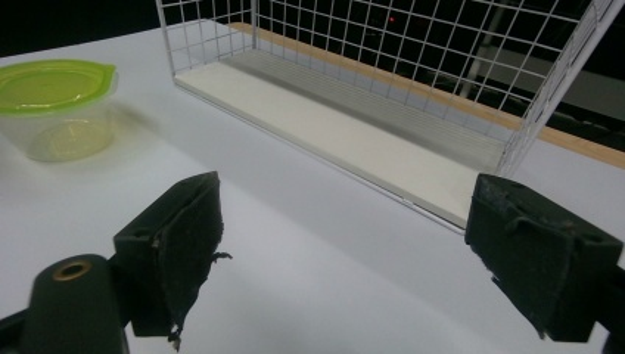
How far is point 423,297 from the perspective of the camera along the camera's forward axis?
0.734 ft

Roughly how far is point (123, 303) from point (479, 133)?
395 millimetres

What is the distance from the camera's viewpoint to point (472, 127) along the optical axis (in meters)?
0.398

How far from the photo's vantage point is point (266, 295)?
0.214 metres

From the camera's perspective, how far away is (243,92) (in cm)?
40.1

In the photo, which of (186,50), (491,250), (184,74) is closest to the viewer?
(491,250)

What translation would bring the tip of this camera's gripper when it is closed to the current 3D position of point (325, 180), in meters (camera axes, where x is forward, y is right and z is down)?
(0.196, 0.004, -0.003)

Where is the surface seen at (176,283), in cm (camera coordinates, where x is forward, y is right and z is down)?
(7.3, -3.1, 2.4)

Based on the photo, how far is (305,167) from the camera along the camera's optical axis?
0.321 m

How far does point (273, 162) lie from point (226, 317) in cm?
16.0

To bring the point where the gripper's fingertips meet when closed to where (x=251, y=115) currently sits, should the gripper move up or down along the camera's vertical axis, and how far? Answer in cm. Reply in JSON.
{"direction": "up", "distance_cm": 7.5}

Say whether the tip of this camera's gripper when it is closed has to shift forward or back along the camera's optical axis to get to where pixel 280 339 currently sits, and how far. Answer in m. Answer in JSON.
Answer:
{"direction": "forward", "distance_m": 0.081}

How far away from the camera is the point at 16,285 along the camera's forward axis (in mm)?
204

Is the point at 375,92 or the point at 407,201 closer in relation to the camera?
the point at 407,201

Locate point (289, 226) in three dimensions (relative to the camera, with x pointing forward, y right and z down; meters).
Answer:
(0.261, -0.018, 0.041)

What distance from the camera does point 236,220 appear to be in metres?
0.261

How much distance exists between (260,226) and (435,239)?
0.473 feet

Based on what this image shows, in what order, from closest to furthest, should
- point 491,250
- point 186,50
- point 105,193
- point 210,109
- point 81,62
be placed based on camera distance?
point 491,250 → point 105,193 → point 81,62 → point 210,109 → point 186,50

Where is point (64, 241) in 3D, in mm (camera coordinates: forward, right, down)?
(231, -180, 47)

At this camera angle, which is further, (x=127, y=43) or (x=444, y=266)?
(x=127, y=43)

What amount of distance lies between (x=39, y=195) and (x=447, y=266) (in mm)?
333

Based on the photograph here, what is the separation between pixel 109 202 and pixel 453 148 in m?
0.334

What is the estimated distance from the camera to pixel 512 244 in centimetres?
7.2

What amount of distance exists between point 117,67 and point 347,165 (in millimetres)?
371

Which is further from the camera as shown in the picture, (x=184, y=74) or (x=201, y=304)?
(x=184, y=74)

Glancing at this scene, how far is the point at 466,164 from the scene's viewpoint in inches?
12.80

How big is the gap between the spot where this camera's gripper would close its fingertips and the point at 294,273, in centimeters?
13.4
